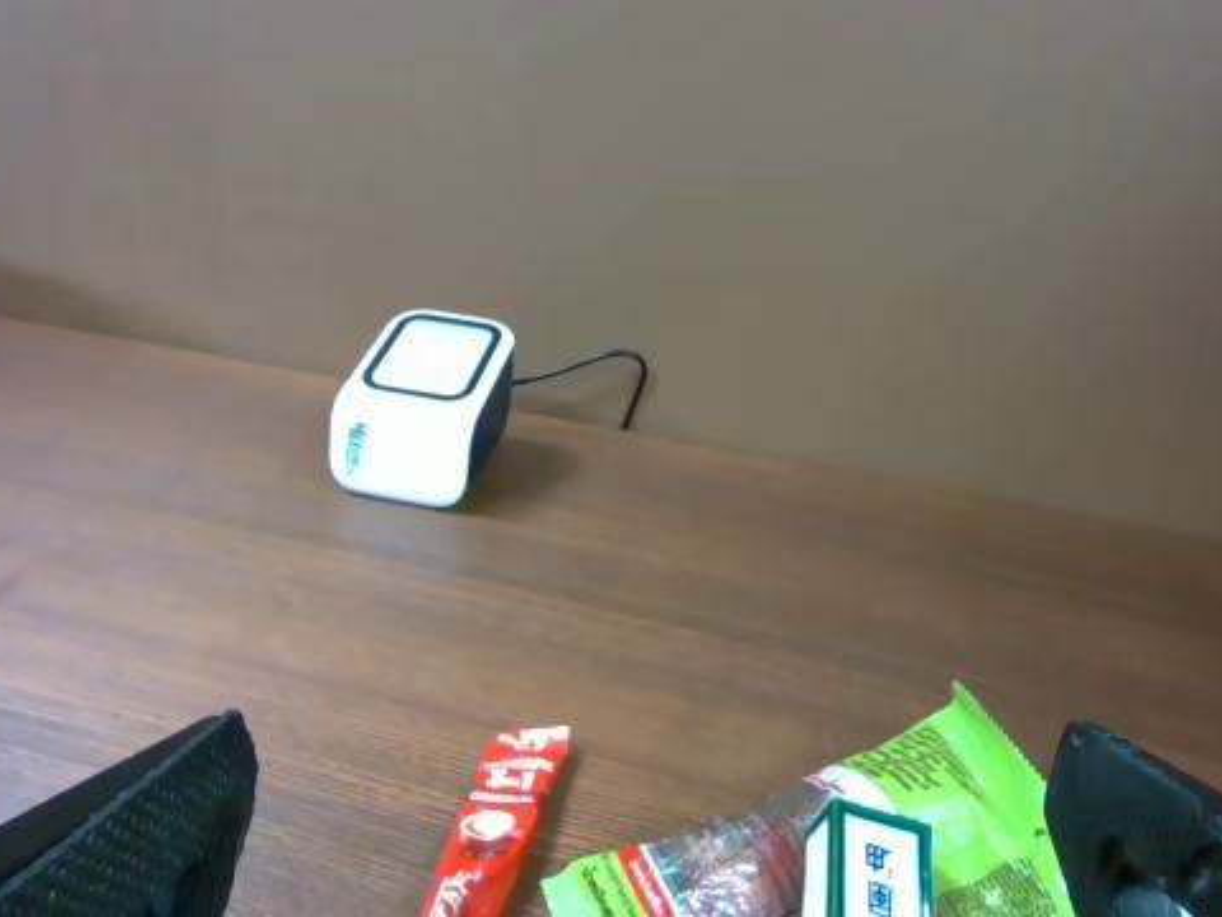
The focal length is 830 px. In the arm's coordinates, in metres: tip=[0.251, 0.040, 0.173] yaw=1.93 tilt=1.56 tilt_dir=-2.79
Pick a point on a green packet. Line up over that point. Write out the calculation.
Green packet: at (966, 773)
Where the gripper would land: below the image
Offset right in the image ~ 0.129 m
Offset up in the image ~ 0.146 m
Image right, in the arm's axes = (cos(yaw), sin(yaw)) = (cos(1.93), sin(1.93)) = (-0.352, 0.936)
Image up, in the arm's axes = (-sin(yaw), cos(yaw)) = (-0.936, -0.352)
Move = offset right * image right + offset up * image up = 0.129 * (-0.352, 0.936) + 0.146 * (-0.936, -0.352) = (-0.182, 0.069) m
Goal = tip + move = (0.251, 0.040) + (-0.182, 0.069) = (0.069, 0.109) m
Distance to move = sqrt((-0.182)**2 + 0.069**2) = 0.195 m
Lined up already (within 0.02 m)? 0.195 >= 0.02, so no
